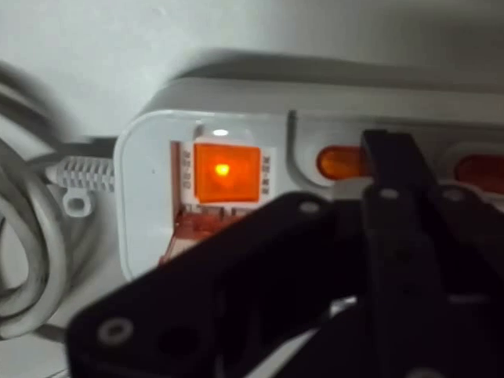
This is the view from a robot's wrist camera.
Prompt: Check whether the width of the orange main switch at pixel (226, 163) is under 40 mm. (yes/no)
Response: Yes.

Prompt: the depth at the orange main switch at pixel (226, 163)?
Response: 178 mm.

